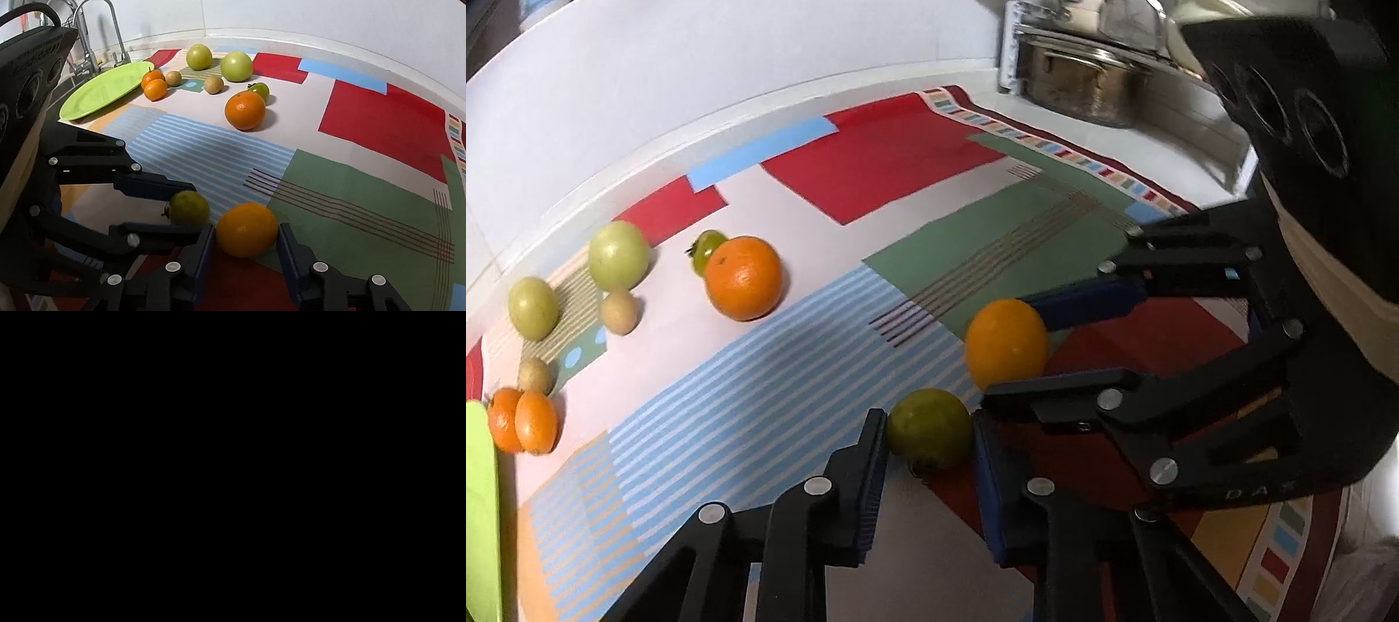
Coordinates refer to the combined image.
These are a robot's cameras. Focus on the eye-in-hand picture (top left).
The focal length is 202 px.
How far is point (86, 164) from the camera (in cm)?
9.9
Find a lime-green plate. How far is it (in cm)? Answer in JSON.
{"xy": [102, 90], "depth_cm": 32.2}
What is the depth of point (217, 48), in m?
0.373
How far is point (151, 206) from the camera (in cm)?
14.9
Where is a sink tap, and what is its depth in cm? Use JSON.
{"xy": [91, 60], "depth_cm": 48.2}
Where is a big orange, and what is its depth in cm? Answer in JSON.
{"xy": [245, 110], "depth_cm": 18.2}
